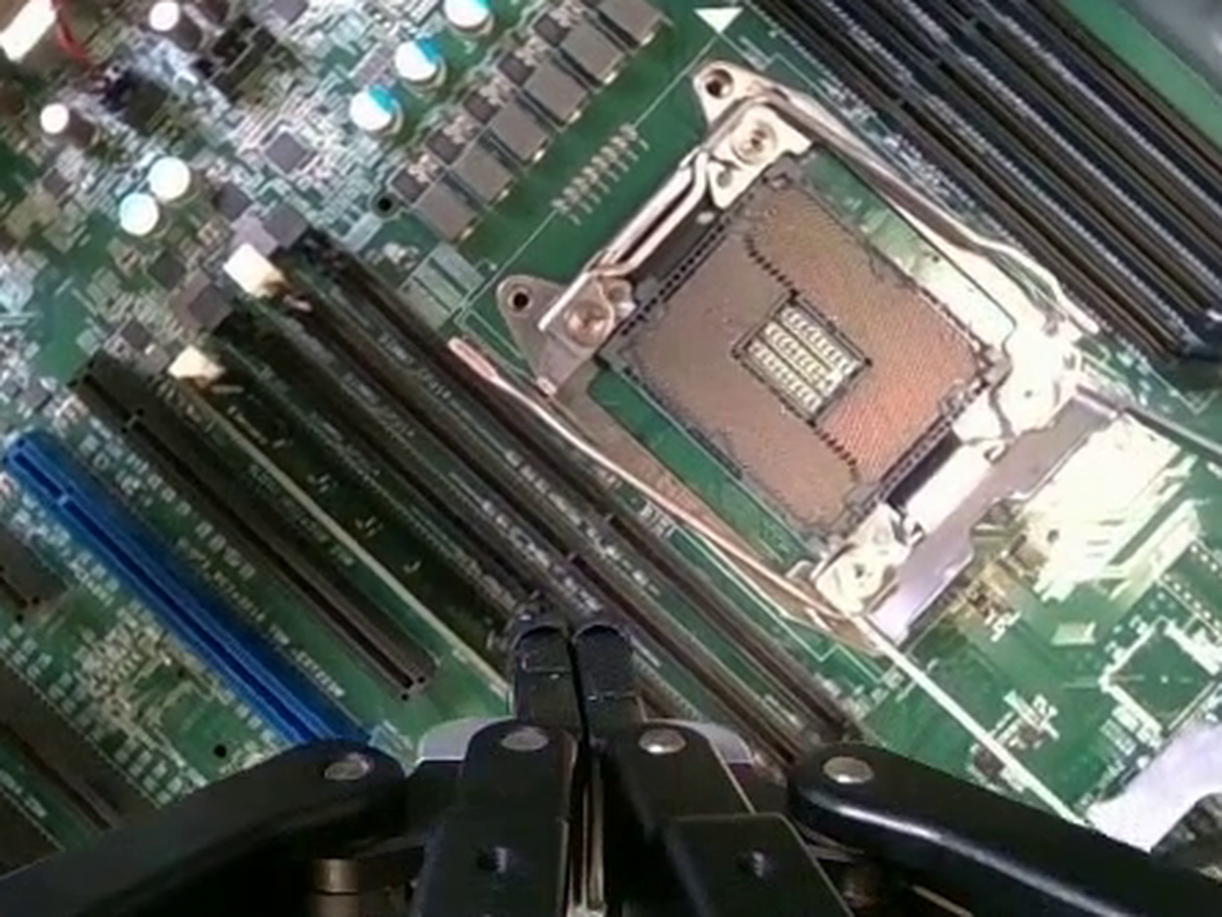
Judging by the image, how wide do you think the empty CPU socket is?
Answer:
About 5.8 cm.
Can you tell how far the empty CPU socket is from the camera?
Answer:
Looks like 20.8 cm.
